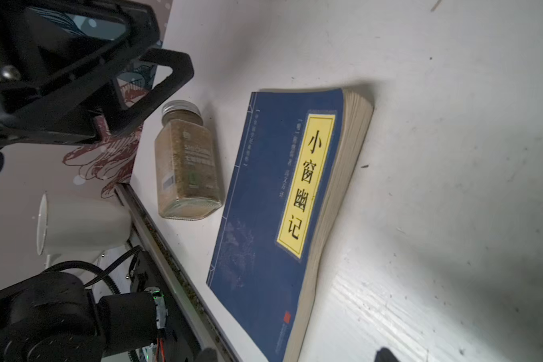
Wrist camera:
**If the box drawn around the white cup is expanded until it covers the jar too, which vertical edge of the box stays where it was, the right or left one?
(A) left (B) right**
A

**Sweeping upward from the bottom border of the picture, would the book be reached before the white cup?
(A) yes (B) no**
B

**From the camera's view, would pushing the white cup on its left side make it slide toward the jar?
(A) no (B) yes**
B

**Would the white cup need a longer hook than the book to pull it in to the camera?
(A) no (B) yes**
B

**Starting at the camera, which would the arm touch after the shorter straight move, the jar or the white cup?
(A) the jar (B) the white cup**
A

